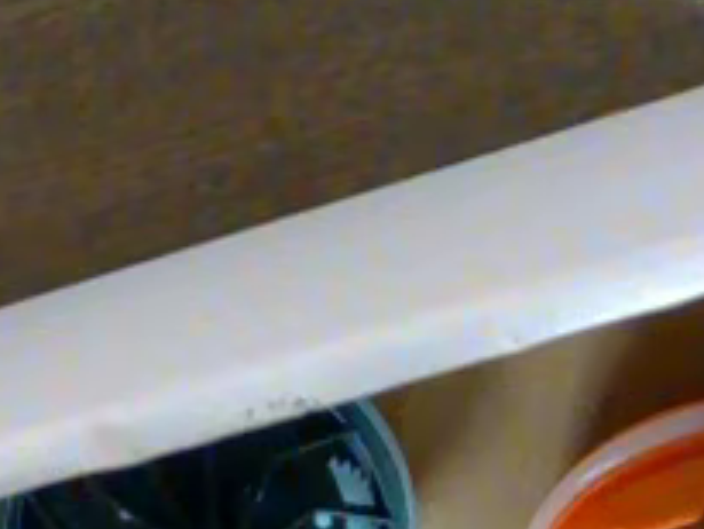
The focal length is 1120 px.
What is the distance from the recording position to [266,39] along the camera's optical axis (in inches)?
5.92

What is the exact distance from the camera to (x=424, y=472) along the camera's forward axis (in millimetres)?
157

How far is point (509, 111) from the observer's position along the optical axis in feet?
0.503

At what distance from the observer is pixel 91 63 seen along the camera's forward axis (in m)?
0.149

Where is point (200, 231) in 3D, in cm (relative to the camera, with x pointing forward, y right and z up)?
(15.3, -2.1, 0.4)

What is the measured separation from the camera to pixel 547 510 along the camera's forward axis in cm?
14.2

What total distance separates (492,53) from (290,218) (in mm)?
34

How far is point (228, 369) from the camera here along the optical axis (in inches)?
2.24

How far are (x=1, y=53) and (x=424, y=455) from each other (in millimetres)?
80

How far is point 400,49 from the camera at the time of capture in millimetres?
152

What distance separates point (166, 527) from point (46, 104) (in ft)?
0.196

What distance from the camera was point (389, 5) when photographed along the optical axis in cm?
15.1

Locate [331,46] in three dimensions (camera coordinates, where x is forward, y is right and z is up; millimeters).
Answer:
(151, -3, 29)

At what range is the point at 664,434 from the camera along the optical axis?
0.435 feet

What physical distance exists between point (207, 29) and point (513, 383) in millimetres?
63

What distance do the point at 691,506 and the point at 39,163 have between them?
0.303 feet

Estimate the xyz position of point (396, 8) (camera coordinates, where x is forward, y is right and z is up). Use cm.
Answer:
(15.1, 0.5, 3.4)
